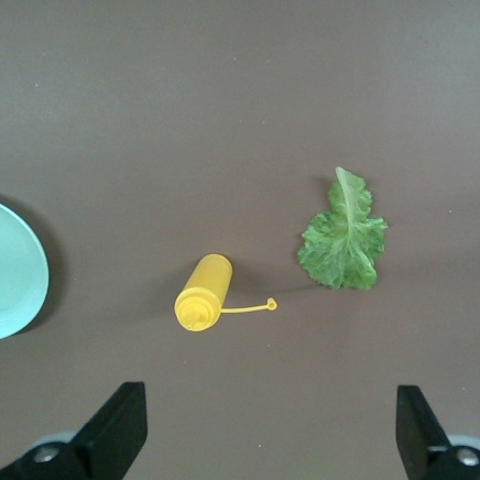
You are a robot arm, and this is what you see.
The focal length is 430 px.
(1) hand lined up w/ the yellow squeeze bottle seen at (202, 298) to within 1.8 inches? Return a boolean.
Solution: False
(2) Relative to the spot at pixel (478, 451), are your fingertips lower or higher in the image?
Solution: Higher.
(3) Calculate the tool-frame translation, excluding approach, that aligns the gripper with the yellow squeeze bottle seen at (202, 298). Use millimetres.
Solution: Left by 88 millimetres; down by 30 millimetres.
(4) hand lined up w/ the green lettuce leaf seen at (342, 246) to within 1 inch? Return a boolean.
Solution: False
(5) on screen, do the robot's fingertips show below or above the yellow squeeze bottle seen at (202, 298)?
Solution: Below.
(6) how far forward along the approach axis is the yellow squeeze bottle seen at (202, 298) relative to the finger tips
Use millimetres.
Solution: 262 millimetres.
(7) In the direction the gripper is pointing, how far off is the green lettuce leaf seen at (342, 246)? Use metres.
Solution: 0.41 metres.
